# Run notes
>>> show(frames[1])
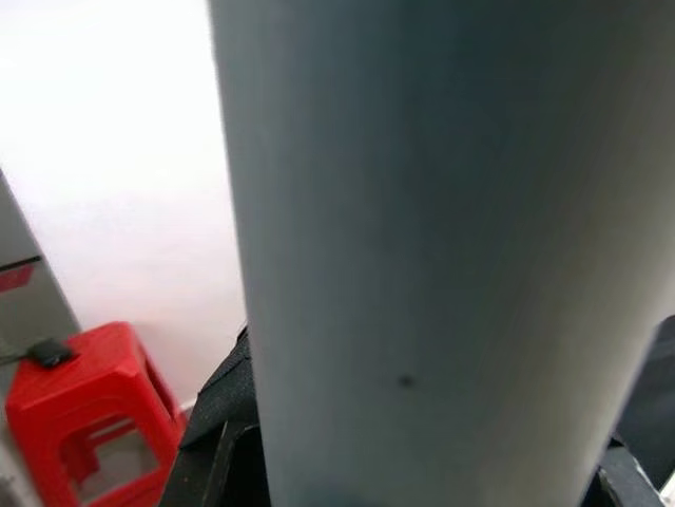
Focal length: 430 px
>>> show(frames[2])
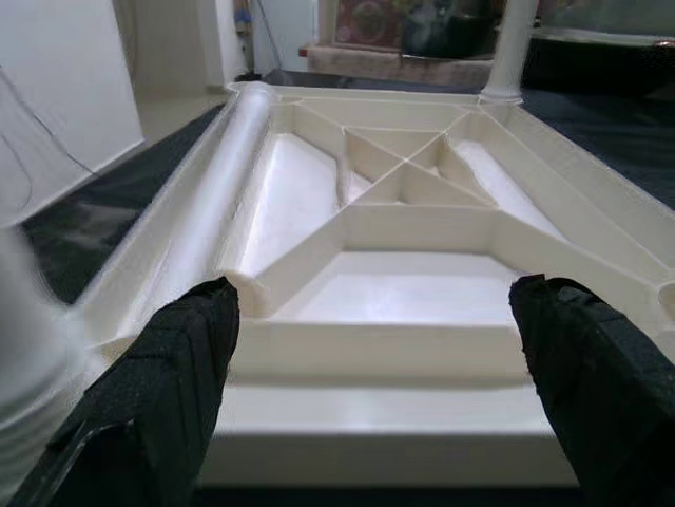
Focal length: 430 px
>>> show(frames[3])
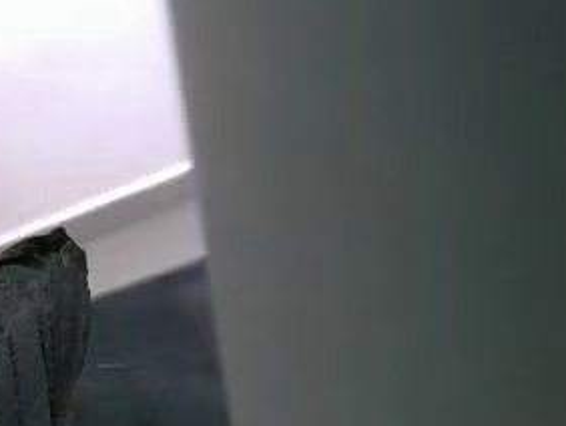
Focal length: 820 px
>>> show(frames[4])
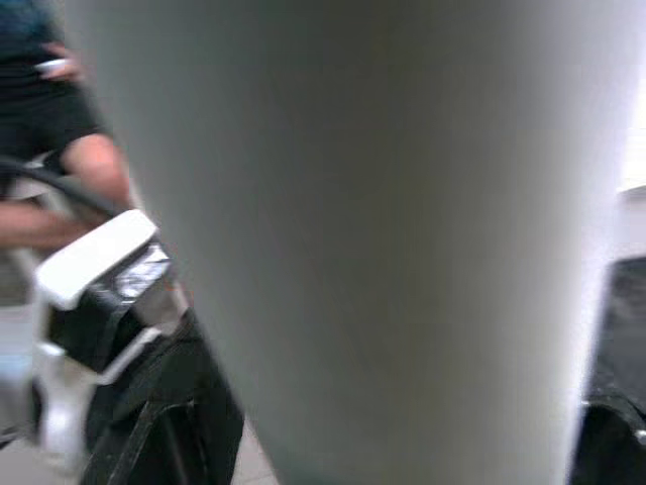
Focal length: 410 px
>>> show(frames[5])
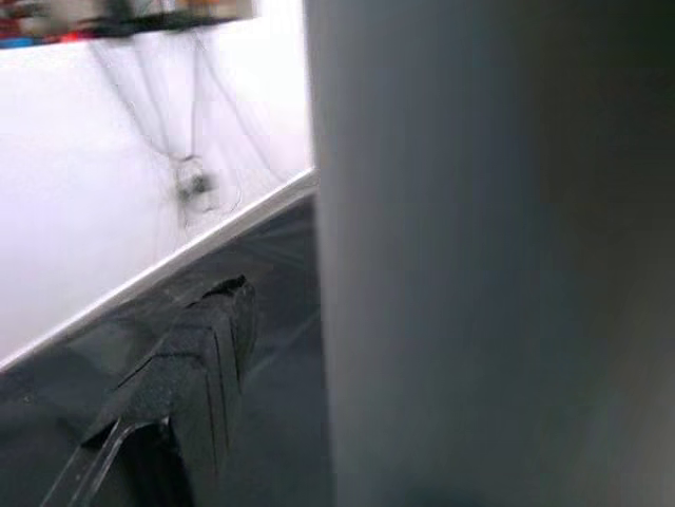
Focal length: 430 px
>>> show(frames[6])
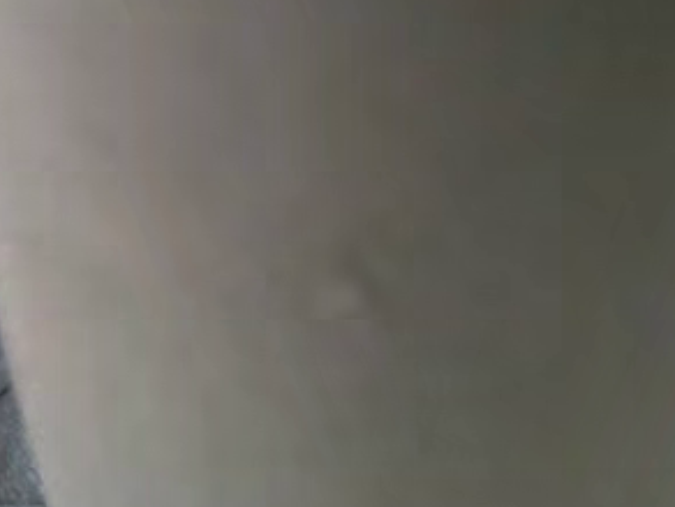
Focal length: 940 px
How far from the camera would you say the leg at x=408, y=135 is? about 43 mm
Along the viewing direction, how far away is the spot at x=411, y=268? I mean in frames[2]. about 269 mm
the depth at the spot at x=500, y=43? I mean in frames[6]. about 40 mm
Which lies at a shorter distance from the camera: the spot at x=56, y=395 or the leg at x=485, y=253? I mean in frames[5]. the leg at x=485, y=253
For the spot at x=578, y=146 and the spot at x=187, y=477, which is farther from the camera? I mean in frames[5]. the spot at x=187, y=477
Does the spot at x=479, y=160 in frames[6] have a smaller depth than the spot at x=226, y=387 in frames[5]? yes
